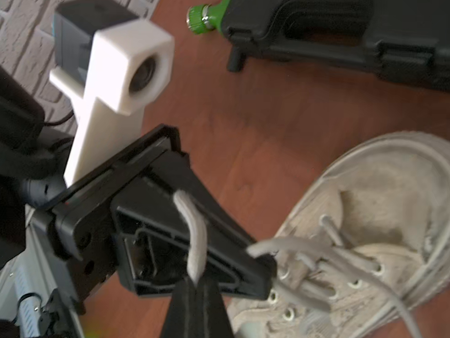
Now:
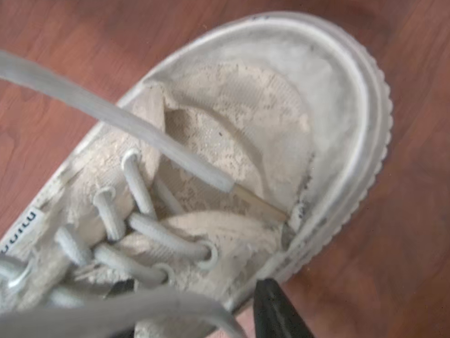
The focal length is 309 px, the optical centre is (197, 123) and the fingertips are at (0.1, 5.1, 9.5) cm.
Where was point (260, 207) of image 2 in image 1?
[406, 240]
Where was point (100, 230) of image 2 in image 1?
[318, 254]
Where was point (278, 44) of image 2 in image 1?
[399, 154]
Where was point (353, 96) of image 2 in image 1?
[448, 177]
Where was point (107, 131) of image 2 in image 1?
[306, 205]
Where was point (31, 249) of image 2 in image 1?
[284, 265]
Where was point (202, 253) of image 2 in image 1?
[376, 266]
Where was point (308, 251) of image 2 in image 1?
[443, 265]
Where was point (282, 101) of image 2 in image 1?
[407, 183]
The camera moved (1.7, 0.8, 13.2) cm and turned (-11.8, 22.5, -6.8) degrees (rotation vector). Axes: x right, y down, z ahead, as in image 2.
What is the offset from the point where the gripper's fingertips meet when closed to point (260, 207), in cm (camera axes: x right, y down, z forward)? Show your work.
Same point in image 1: (406, 240)
Lens distortion: small, but non-square pixels can throw off triangulation
Depth ≈ 10.0 cm
Right of the camera ≈ 2.1 cm
Down from the camera ≈ 2.5 cm
Offset = (right, down, depth) - fingertips = (2.1, 2.5, 10.0) - (0.1, 5.1, 9.5) = (2.0, -2.6, 0.5) cm
Would the fingertips close on that exact spot? no
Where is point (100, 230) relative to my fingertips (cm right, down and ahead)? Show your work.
Same point in image 1: (318, 254)
Lens distortion: small
Corrected for the turn = (318, 254) rotated by (11.8, -22.5, 6.8) degrees = (177, 183)
Shift in x = 177 - 100 = 77 px
Pixels from centre = 177 - 197 = -20 px
Depth = (focal length * move right - pixels from centre * move ahead) / shift = (309 * 1.7 - (-20) * 13.2) / 77 = (525.3 - (-264)) / 77 = 789.3 / 77 = 10.3 cm
Right of the camera ≈ -3.2 cm
Down from the camera ≈ 3.3 cm
Offset = (right, down, depth) - fingertips = (-3.2, 3.3, 10.3) - (0.1, 5.1, 9.5) = (-3.3, -1.8, 0.8) cm
Would the fingertips close on that exact spot? maybe
